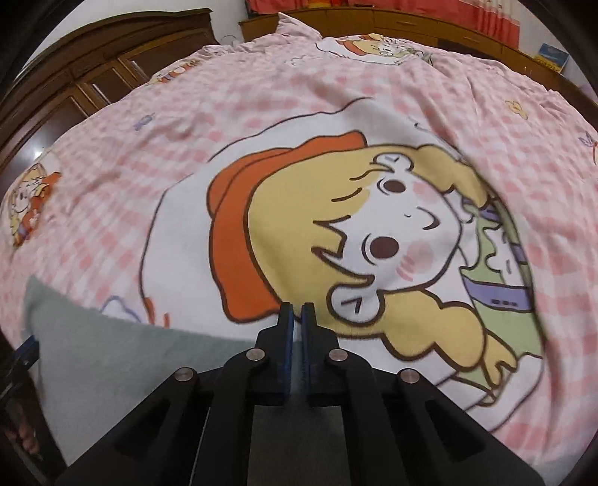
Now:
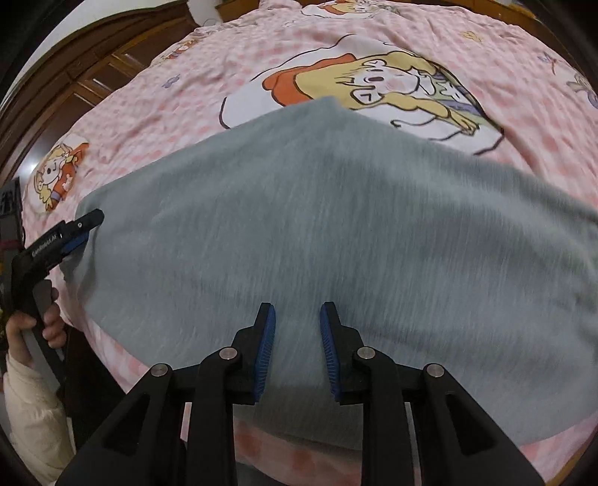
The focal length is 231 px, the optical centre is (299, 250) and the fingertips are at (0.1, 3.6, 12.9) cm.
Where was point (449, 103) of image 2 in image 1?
[492, 295]
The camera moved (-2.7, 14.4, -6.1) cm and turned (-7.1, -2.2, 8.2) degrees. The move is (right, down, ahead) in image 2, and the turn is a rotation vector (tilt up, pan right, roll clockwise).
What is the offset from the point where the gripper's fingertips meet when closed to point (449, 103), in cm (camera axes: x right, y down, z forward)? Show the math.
In image 1: (492, 295)
Lens distortion: too large to triangulate
Estimated depth ~ 15.7 cm
Right of the camera ~ 14.9 cm
Down from the camera ~ -14.6 cm
Offset = (right, down, depth) - fingertips = (14.9, -14.6, 15.7) - (0.1, 3.6, 12.9) = (14.8, -18.2, 2.8) cm
Between the fingers? no
